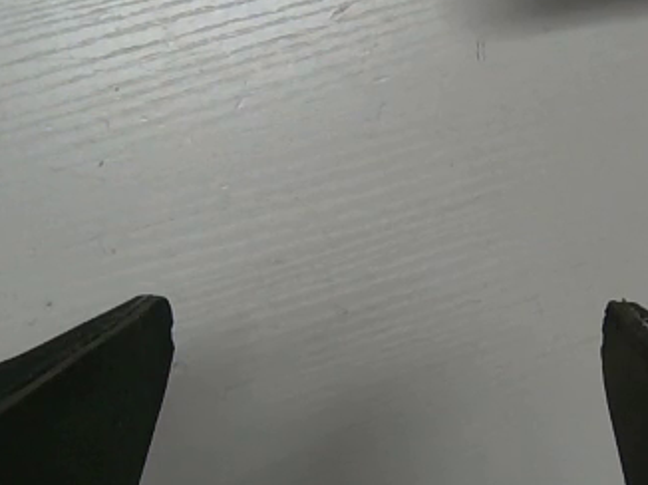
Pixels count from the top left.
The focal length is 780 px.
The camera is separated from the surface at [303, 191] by 255 mm.
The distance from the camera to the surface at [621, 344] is 132 mm.
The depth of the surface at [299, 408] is 261 mm.
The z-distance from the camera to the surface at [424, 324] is 265 mm.
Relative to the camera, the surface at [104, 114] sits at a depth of 244 mm.
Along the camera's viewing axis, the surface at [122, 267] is 248 mm out.
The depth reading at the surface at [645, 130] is 271 mm.
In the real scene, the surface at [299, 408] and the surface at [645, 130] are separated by 157 mm, point to point.
